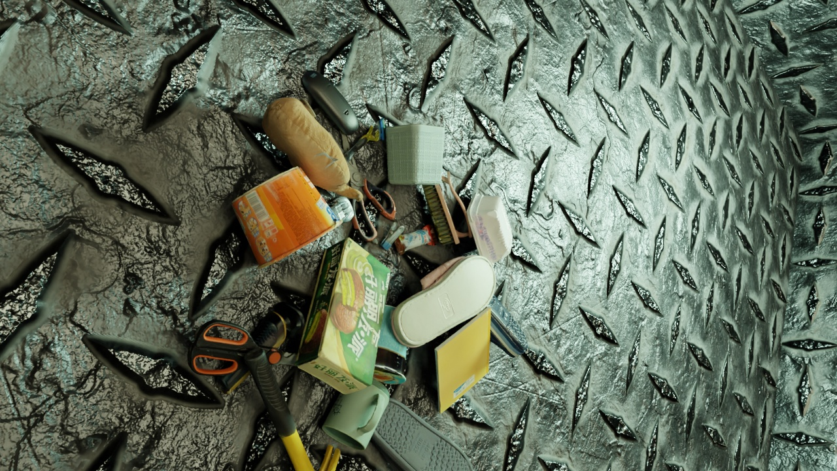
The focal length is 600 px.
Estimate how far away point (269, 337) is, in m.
0.91
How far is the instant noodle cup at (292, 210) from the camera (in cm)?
93.8
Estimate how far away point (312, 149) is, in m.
0.94
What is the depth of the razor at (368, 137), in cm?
111.9
